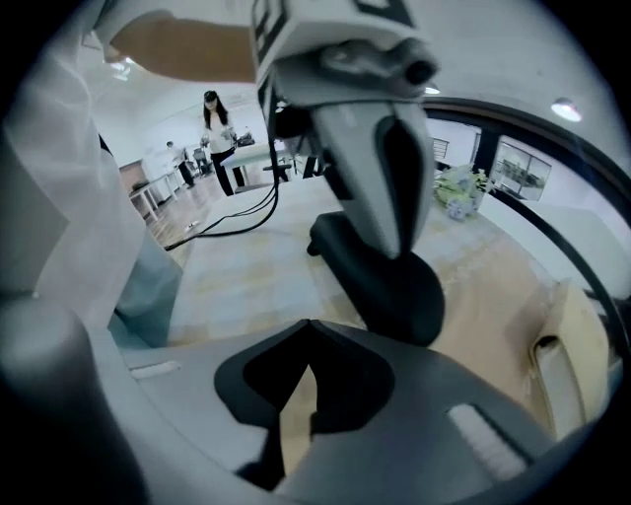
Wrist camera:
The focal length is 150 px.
What is the direct line distance between the spot at (x=360, y=230) and the spot at (x=448, y=217) (cm)?
=> 25.7
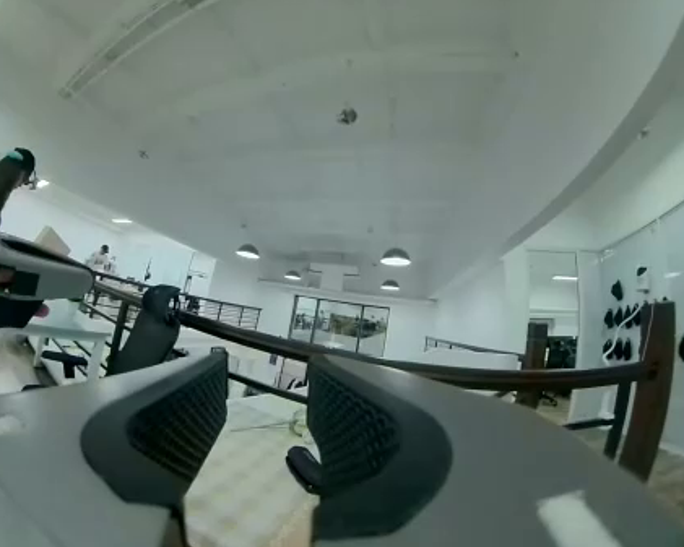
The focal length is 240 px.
What is the direct line distance between the spot at (x=260, y=223) and the spot at (x=275, y=203) (cm)?
=> 97.7
